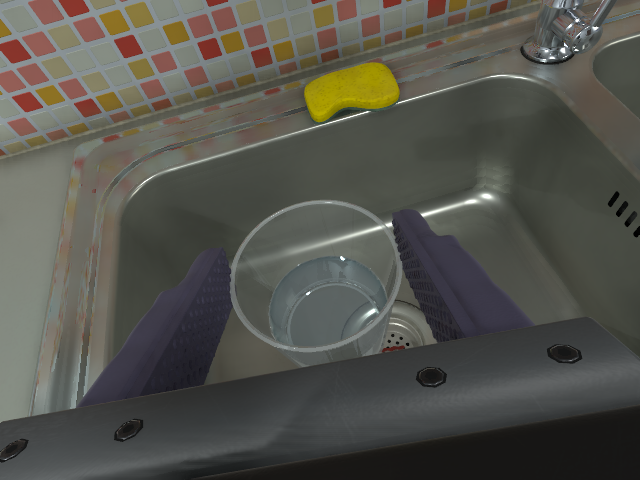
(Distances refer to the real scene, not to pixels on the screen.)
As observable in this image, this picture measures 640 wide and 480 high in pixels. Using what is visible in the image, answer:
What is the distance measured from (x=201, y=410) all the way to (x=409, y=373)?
0.116 ft

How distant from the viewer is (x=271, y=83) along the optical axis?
479 millimetres

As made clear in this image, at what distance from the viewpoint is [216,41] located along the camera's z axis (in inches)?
17.07

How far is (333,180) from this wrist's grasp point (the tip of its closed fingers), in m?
0.317

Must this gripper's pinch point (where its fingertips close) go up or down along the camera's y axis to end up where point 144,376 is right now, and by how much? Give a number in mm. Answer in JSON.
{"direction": "down", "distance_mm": 27}

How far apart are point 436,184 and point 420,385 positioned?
502 mm

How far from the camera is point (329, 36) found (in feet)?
1.500

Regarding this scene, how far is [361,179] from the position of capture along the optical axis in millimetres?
502

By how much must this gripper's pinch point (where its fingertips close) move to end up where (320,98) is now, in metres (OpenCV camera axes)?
(0.004, -0.151, 0.240)

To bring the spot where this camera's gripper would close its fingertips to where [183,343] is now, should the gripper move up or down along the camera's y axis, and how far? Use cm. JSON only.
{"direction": "down", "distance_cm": 2.4}

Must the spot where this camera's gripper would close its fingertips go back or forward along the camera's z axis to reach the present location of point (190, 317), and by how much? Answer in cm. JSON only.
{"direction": "back", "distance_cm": 5.2}

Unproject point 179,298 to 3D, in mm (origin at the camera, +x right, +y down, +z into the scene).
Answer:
(-47, 20, 140)

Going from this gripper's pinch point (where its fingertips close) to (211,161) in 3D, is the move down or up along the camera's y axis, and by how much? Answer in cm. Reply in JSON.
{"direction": "up", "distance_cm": 8.8}

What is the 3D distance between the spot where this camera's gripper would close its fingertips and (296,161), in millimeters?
288

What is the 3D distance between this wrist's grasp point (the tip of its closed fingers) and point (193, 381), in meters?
0.078

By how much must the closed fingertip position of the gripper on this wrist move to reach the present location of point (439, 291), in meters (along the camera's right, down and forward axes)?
(0.035, 0.007, -0.075)

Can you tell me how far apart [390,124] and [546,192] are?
189mm

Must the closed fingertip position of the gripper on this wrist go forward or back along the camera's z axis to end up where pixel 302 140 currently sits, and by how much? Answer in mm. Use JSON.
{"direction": "forward", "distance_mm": 252}

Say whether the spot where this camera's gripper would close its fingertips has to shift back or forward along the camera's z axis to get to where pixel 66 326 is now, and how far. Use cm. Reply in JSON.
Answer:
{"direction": "forward", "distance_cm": 14.8}

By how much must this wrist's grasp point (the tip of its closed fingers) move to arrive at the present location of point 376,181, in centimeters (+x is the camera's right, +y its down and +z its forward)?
(7.3, -7.8, 32.4)
